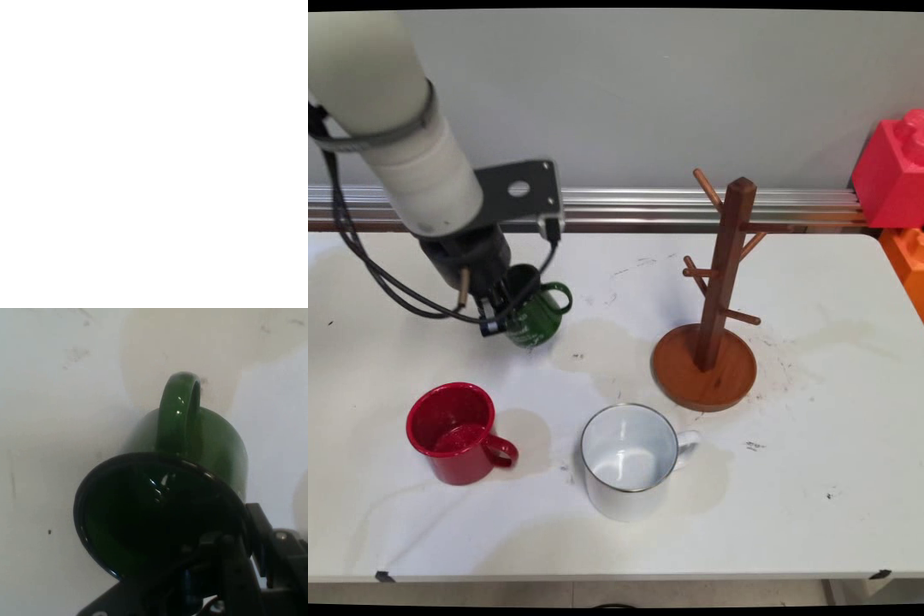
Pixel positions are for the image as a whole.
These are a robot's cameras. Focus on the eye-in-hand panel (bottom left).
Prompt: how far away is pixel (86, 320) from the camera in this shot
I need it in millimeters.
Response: About 329 mm.

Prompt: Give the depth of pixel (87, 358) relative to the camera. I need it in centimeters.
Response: About 33.3 cm.

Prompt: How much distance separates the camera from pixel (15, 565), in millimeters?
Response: About 371 mm.

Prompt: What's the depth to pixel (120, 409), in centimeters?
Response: About 33.2 cm.

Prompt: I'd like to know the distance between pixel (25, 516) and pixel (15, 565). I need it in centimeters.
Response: About 4.9 cm.

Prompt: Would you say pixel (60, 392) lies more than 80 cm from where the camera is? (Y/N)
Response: N.

